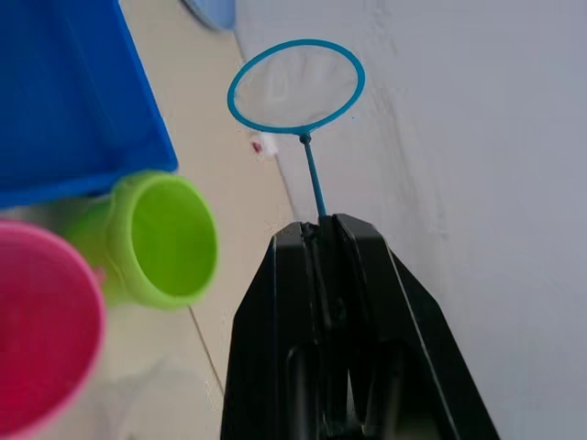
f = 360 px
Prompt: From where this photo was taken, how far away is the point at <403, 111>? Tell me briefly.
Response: The camera is separated from the point at <403, 111> by 27.5 inches.

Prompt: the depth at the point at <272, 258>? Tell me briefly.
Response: Seen from the camera, the point at <272, 258> lies at a depth of 2.8 inches.

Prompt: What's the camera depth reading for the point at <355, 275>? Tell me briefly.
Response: From the lens, the point at <355, 275> is about 2.6 inches away.

